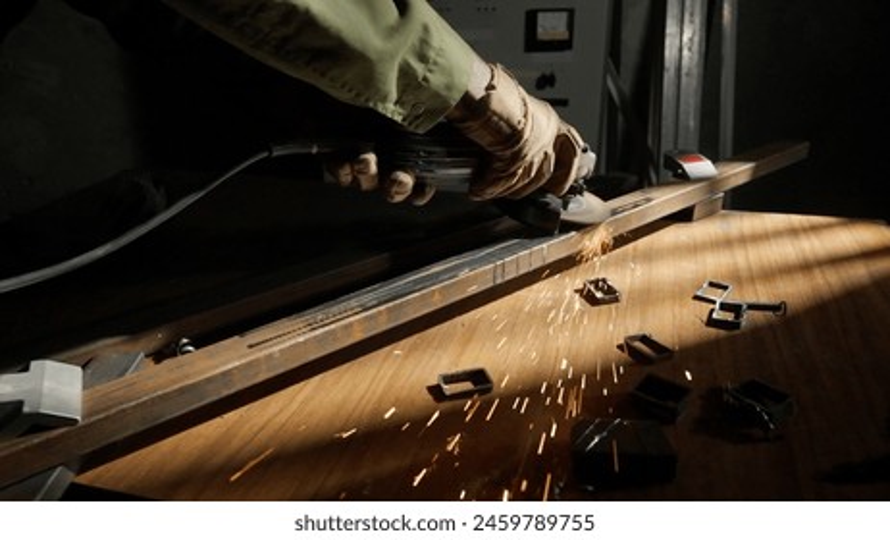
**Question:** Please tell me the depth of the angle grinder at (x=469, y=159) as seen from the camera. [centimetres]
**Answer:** I'd say 123.7cm.

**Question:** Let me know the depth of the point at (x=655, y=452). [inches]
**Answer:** Around 36.4in.

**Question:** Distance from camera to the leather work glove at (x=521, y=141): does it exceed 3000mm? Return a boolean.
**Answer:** False

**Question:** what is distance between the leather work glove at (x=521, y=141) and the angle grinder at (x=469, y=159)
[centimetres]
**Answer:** Just about 6.8cm.

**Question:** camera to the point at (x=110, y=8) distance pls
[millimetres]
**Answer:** It's roughly 1140mm from the lens.

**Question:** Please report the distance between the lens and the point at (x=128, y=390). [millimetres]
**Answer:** 958mm from the camera.

